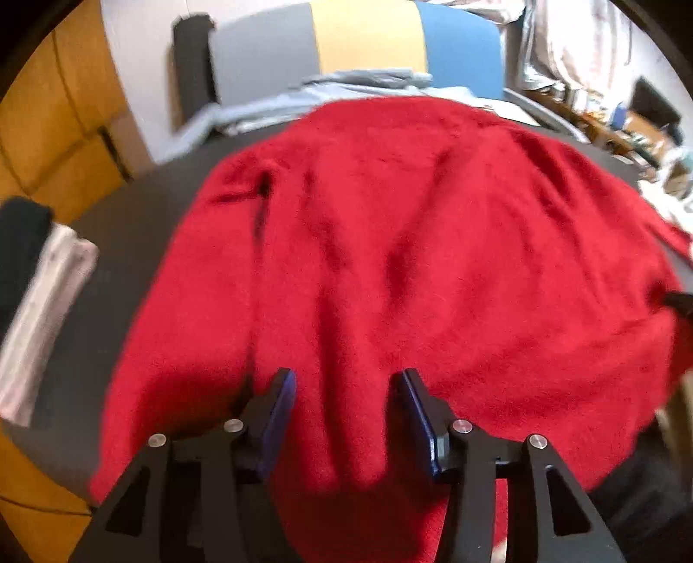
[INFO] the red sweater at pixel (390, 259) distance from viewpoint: 15.7 cm
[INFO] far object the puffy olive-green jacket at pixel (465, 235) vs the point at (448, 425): not found
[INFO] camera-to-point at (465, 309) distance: 13.3 cm
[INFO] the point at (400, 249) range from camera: 15.8 cm
